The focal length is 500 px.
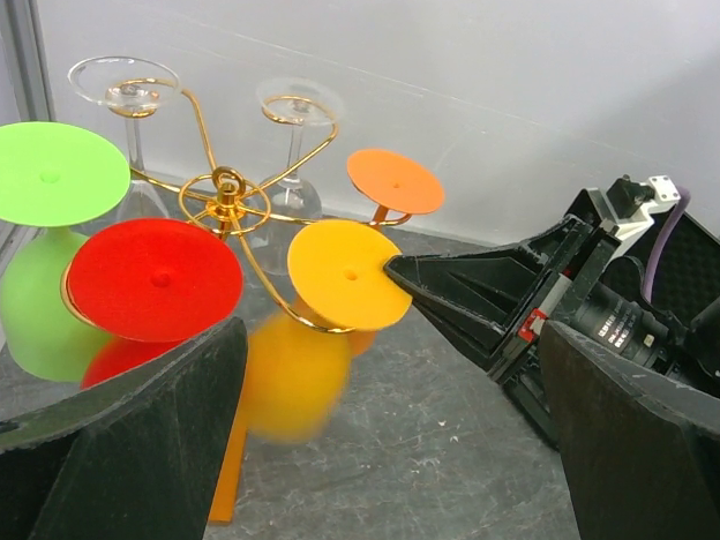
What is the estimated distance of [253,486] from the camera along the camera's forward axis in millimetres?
524

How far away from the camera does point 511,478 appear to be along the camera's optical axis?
0.608m

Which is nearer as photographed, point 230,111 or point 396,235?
point 230,111

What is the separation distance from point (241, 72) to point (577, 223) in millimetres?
540

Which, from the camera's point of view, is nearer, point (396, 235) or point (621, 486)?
point (621, 486)

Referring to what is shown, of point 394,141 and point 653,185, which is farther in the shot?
point 394,141

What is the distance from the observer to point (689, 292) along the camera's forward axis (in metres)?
0.775

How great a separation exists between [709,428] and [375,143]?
0.733 metres

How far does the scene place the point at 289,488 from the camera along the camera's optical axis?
532 mm

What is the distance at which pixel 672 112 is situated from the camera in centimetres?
73.5

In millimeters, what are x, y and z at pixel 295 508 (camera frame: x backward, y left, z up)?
(-521, 65, -247)

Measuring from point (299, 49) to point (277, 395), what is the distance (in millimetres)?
498

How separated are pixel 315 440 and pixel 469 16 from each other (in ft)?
1.826

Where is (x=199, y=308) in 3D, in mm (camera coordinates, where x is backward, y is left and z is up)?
(-241, 75, -18)

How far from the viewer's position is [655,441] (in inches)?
3.11

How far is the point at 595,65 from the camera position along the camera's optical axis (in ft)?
2.230

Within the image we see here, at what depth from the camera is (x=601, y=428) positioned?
0.330 ft
